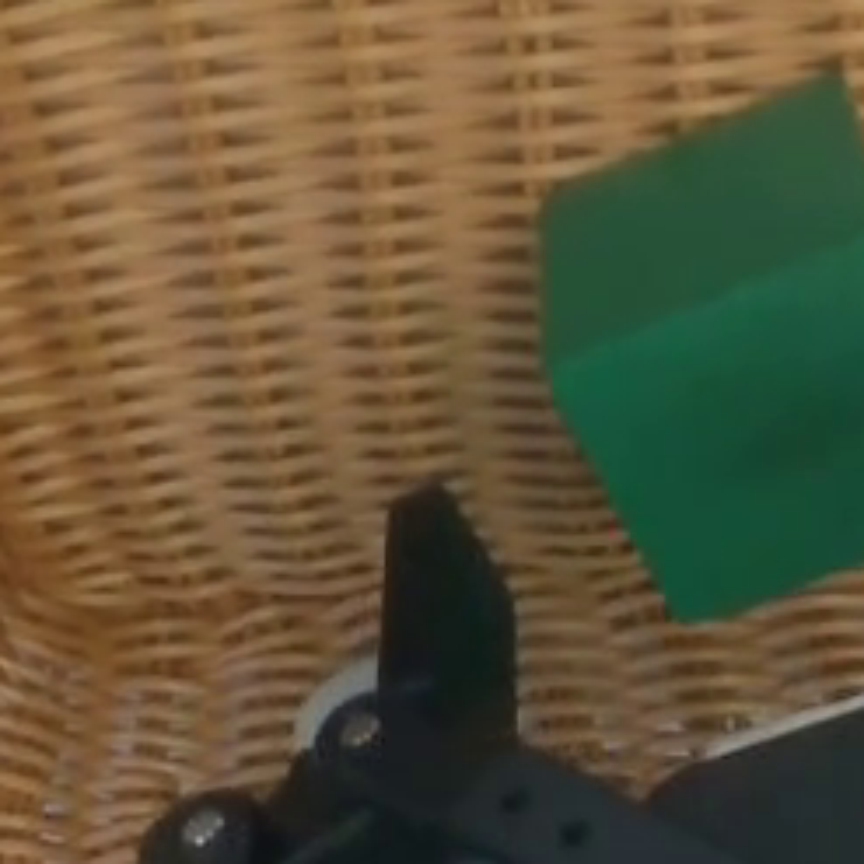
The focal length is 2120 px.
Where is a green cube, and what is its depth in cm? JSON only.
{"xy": [743, 344], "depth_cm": 28.7}
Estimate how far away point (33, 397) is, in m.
0.351
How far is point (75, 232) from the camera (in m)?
0.331
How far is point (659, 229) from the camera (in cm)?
30.3
